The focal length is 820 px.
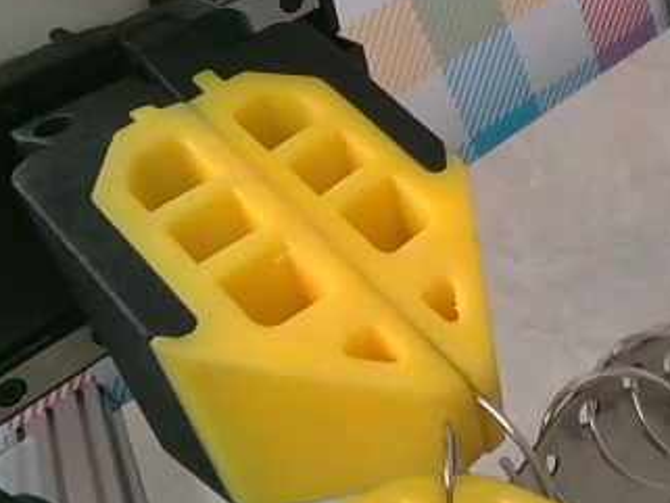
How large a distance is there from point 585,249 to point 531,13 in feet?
1.06

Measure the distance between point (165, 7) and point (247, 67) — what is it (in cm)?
2.3

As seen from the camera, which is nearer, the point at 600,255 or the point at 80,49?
the point at 80,49

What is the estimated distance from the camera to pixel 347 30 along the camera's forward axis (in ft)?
2.48

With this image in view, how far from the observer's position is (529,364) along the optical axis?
55.2 centimetres

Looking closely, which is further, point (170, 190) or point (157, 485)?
point (157, 485)

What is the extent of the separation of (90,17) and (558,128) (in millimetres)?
675

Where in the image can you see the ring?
(449, 456)

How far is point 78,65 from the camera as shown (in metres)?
0.13

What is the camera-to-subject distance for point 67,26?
144 millimetres

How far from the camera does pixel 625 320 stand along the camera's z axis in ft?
1.77

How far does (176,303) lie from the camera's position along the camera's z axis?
0.10 metres

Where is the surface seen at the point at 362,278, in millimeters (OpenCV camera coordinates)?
(4, 3, 106)

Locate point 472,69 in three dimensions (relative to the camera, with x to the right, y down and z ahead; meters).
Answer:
(0.141, -0.186, 0.822)

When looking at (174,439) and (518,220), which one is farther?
(518,220)

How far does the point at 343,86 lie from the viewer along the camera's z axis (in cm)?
12.6

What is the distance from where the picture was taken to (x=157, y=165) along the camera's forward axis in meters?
0.12

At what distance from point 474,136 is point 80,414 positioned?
1.521 ft
